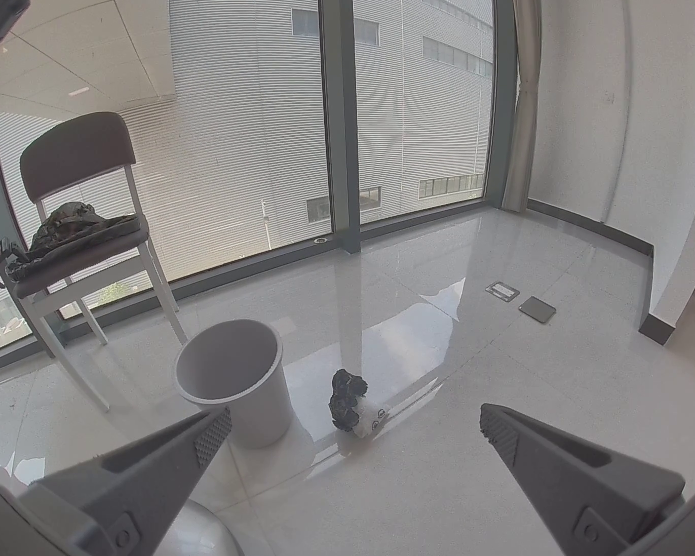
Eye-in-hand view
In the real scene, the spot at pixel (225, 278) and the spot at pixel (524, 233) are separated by 185 centimetres, point to point.
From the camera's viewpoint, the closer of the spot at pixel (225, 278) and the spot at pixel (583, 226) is the spot at pixel (225, 278).
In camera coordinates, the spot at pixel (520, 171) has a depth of 177 centimetres.
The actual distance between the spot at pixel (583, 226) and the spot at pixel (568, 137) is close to 74 centimetres.
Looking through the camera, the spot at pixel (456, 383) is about 66 centimetres away.
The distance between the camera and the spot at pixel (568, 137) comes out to 156 centimetres.
